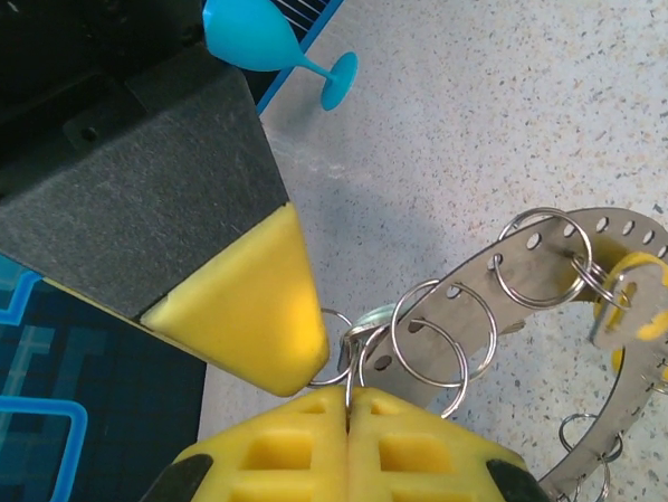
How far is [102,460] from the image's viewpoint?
54.9cm

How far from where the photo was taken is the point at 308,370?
9.6 centimetres

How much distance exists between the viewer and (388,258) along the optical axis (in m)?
0.357

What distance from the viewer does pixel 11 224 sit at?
2.89 inches

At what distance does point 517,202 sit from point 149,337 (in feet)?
1.839

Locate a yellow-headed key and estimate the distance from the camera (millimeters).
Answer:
[645,299], 117 millimeters

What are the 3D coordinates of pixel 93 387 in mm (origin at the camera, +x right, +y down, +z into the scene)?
(-318, 180, 576)

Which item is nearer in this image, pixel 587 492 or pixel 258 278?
pixel 258 278

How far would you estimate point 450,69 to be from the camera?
0.355 m

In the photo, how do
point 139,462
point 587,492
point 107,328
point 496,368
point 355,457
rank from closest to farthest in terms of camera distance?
point 355,457, point 587,492, point 496,368, point 139,462, point 107,328

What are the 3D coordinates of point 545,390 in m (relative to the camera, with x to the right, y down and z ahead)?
(0.108, 0.071, 0.219)

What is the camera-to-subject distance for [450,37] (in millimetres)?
367

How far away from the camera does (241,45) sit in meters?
0.447

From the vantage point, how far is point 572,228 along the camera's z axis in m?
0.108

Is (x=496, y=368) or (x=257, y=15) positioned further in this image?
(x=257, y=15)

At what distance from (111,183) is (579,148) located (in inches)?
9.59

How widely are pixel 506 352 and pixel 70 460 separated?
0.546 metres

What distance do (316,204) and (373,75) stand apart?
15.2cm
